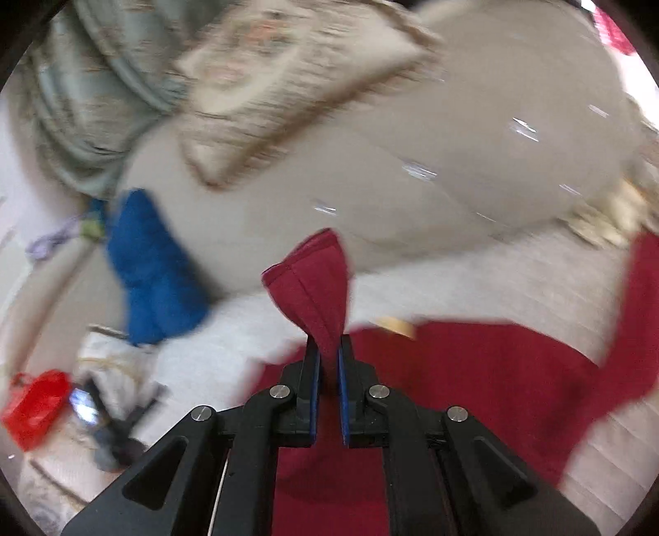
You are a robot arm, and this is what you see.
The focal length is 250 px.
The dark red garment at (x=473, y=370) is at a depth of 0.211 m.
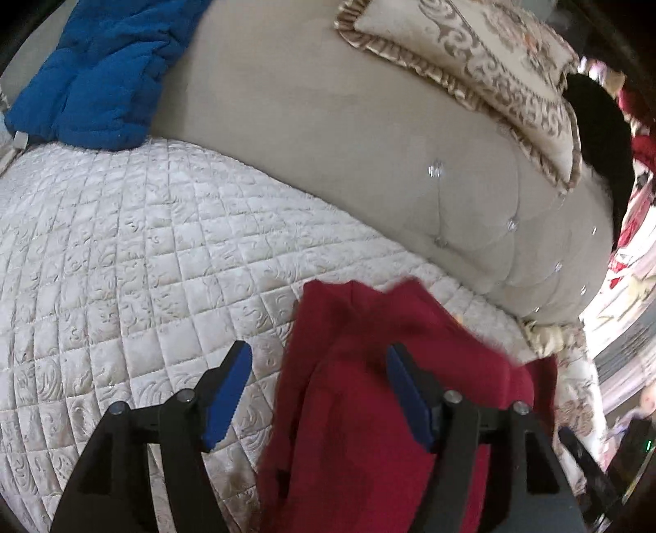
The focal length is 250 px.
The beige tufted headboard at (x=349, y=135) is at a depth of 0.305 m.
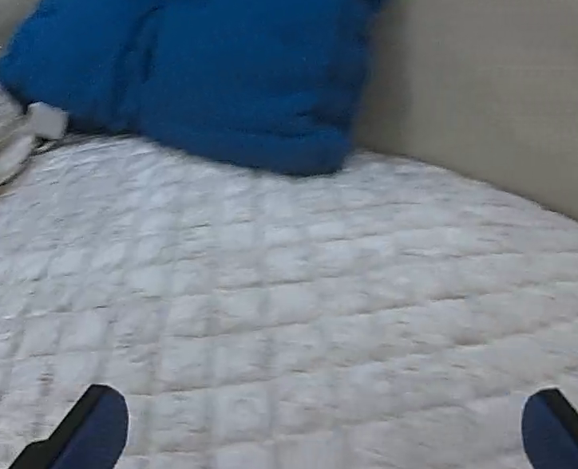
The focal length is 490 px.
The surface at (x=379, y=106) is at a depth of 0.476 m.
